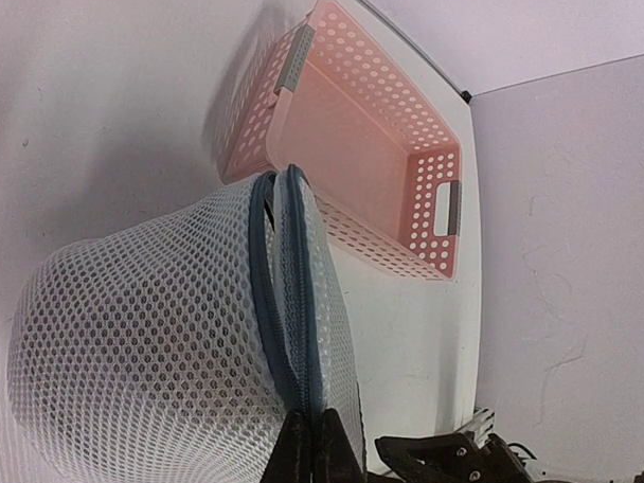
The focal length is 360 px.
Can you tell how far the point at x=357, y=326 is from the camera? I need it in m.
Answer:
0.410 meters
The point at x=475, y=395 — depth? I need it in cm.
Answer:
65.6 centimeters
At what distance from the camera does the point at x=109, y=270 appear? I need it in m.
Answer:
0.121 meters
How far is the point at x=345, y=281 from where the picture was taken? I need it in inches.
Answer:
15.9 inches
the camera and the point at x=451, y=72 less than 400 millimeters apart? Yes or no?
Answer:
no
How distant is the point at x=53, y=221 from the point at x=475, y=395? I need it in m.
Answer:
0.752 meters
